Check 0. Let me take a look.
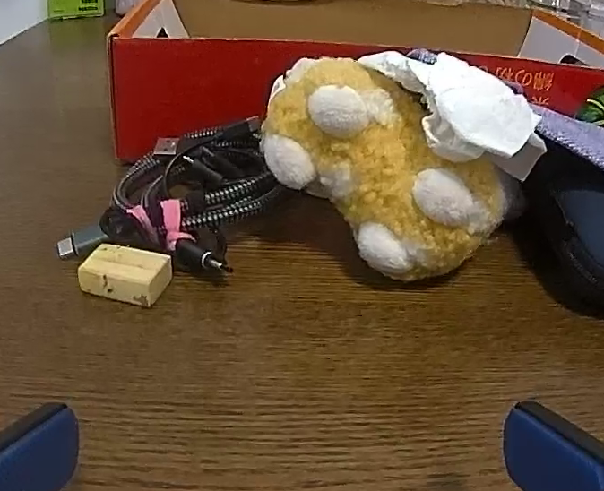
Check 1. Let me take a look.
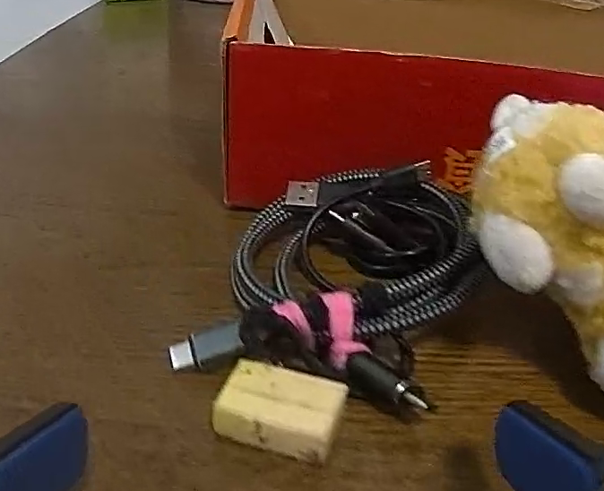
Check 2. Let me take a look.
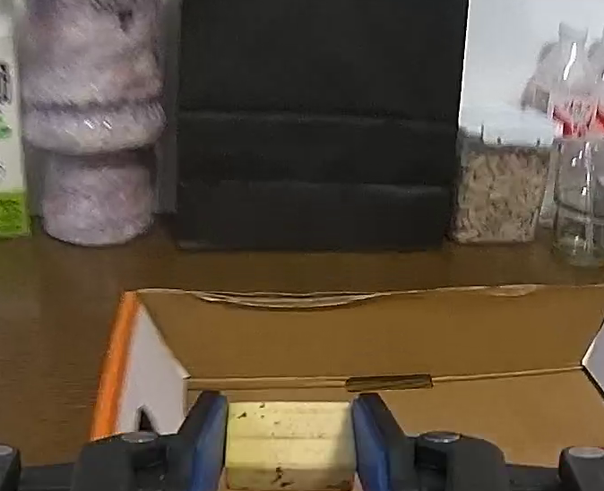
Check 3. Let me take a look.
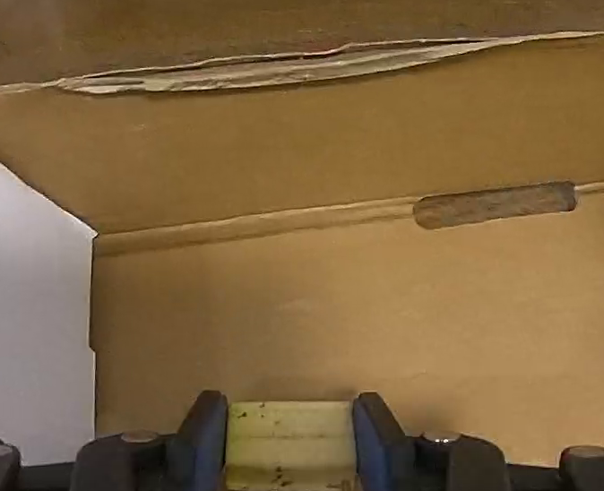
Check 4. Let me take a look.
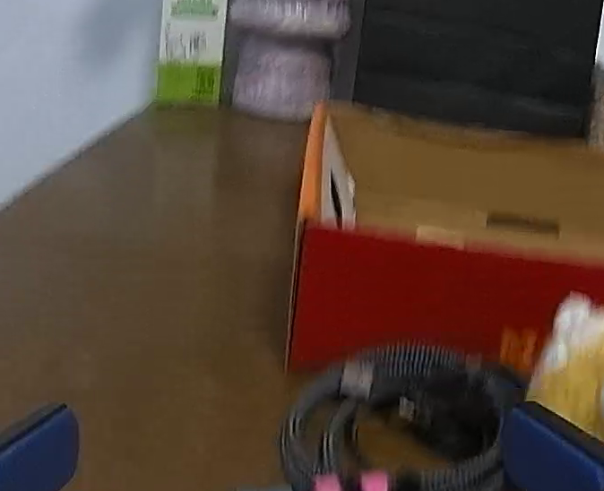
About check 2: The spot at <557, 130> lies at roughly 622mm from the camera.
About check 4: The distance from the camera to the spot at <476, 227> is 474mm.
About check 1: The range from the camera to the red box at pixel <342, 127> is 245mm.
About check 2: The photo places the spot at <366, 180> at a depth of 614mm.
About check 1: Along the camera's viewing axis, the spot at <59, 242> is 256mm out.
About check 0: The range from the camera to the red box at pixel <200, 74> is 325mm.
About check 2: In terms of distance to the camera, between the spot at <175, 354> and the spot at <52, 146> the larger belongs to the spot at <52, 146>.
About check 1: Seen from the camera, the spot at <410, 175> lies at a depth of 238mm.
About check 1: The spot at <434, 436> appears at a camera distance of 181mm.
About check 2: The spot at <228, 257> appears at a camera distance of 612mm.
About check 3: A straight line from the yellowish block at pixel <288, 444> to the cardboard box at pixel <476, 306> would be 81mm long.
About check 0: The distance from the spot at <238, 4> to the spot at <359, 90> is 323mm.
